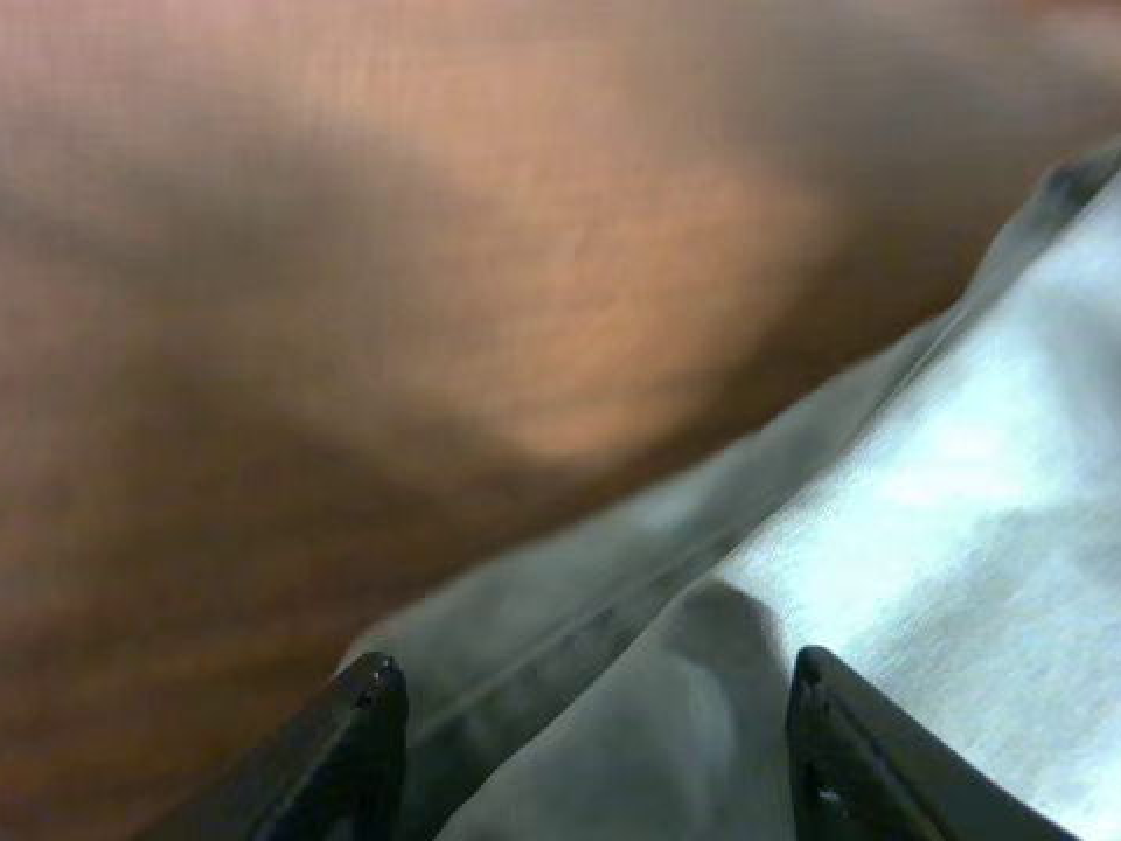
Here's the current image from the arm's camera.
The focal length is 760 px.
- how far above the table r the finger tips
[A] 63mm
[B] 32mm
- B
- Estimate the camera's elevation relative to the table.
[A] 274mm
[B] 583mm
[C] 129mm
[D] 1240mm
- C
